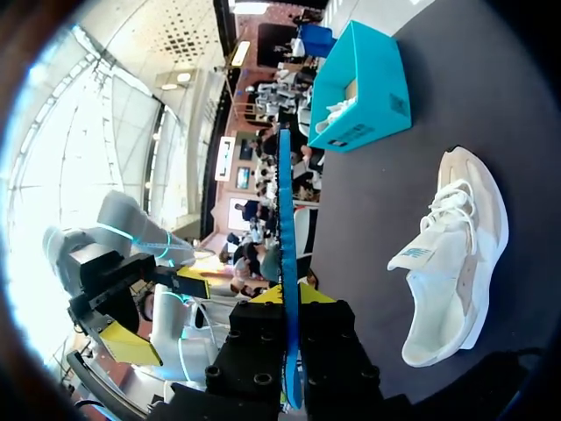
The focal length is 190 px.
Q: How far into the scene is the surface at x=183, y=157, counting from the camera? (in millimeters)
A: The surface at x=183, y=157 sits about 5476 mm away.
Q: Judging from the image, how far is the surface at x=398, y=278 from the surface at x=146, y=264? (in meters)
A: It comes to 0.428 m.
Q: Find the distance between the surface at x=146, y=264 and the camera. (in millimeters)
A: About 154 mm.
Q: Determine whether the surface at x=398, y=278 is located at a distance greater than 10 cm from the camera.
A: yes
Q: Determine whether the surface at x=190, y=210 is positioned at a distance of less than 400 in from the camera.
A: yes
